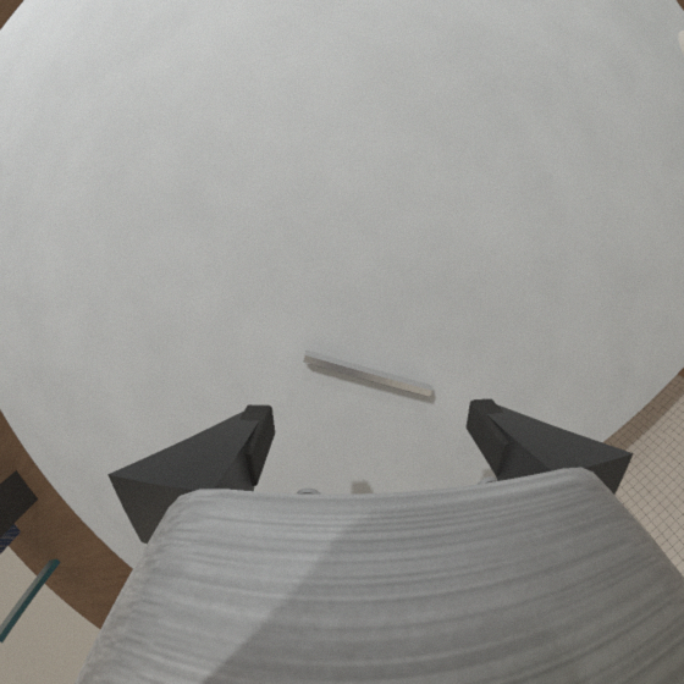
[request] What's the depth of the surface at [380, 491] in this frame in mm?
[reply] 207 millimeters.
[request] How far is the surface at [37, 183] located from the surface at [282, 196] in mm?
[reply] 215 millimeters.
[request] Can you tell if the surface at [282, 196] is more than 70 millimeters away from the camera?
[reply] Yes.
[request] Guess how far the surface at [192, 147] is from the lens. (in mm)
[reply] 149 millimeters.
[request] Let me know the depth of the surface at [215, 224]. (in mm)
[reply] 162 millimeters.
[request] Measure the surface at [192, 147] to the surface at [215, 224], straight line. (in mm)
[reply] 51 millimeters.
[request] From where this photo was taken, how far away is the surface at [583, 163] in mm?
[reply] 140 millimeters.
[request] Tell me the distance from the viewpoint to the surface at [37, 183]. (in mm)
[reply] 151 millimeters.
